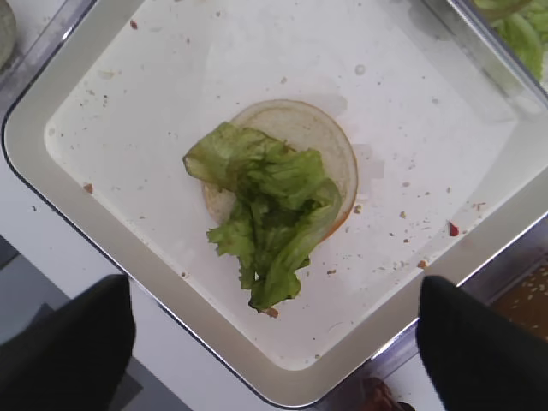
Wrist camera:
**Left or right of the gripper: the cream tray at (128, 94)?**
left

**how far ahead along the gripper direction is the cream tray at (128, 94)
Give it in cm.**
16.2

**Quick one: in the hand's frame, is the cream tray at (128, 94) up or down from the tool line, and how far in cm? Use signs: + is down.**
-3.6

